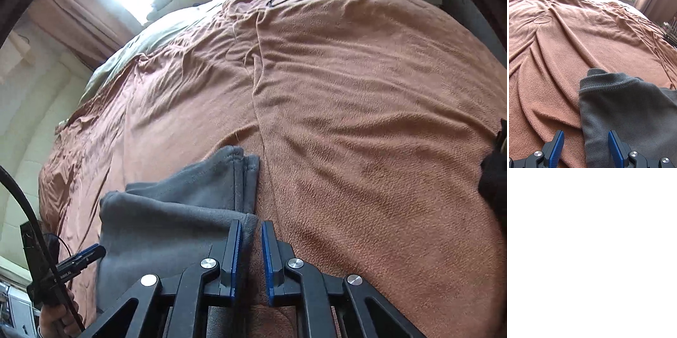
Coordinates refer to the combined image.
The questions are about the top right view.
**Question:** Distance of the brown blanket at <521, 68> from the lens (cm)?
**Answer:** About 16.9 centimetres.

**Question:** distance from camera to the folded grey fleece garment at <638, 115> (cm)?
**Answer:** The camera is 15.2 centimetres from the folded grey fleece garment at <638, 115>.

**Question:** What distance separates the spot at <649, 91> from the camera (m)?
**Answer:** Somewhere near 0.165 metres.

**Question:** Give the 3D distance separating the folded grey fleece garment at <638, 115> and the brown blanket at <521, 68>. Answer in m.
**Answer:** Roughly 0.211 metres in a straight line.

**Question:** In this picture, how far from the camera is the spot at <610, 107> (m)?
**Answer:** Somewhere near 0.145 metres.

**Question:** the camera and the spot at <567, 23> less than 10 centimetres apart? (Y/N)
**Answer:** N

